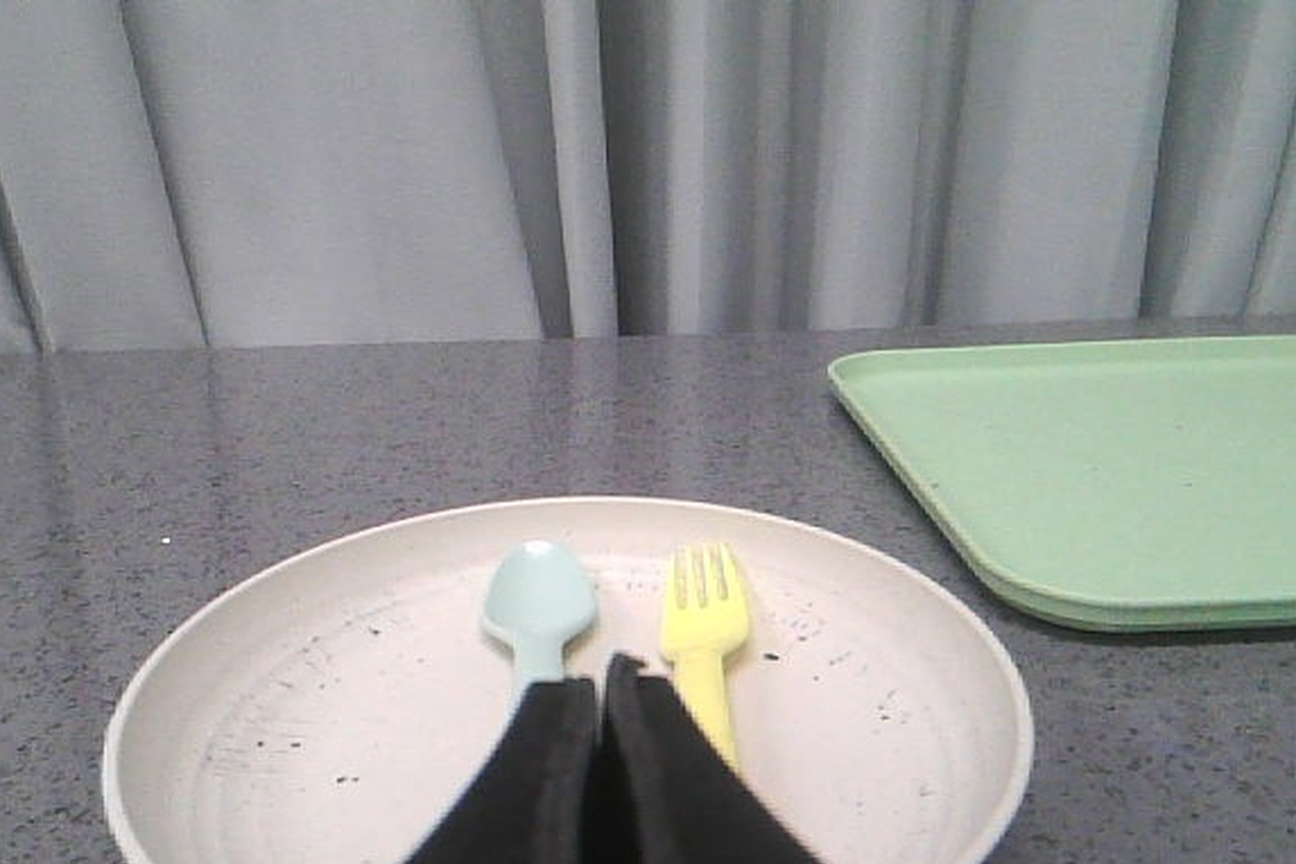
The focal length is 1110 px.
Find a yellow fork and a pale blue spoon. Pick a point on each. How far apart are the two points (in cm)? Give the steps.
Yellow fork: pixel (706, 632), depth ≈ 30.4 cm
Pale blue spoon: pixel (539, 607), depth ≈ 31.6 cm
Difference across the image ≈ 4.7 cm
Depth difference = 31.6 − 30.4 = 1.2 cm
Total distance = √(difference across the image² + depth difference²) = √(4.7² + 1.2²) = 4.9 cm
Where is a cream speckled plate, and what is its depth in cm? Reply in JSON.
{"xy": [301, 747], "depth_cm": 27.0}
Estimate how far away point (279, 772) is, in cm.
26.1
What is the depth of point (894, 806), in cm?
24.4
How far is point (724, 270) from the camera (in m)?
0.65
